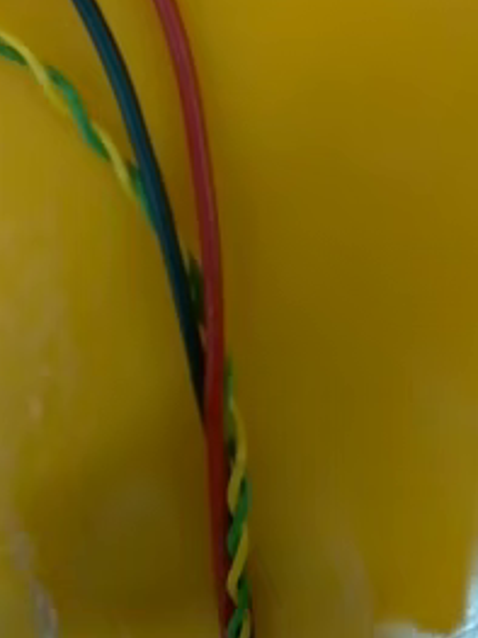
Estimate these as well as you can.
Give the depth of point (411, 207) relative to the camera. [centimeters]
9.5 cm.

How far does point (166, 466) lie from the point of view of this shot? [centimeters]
11.0 cm.

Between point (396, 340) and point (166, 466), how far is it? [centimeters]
3.0 cm.

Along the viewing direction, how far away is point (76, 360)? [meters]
0.104 m.

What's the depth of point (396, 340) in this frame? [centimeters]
10.2 cm.

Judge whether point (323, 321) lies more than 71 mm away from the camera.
Yep.

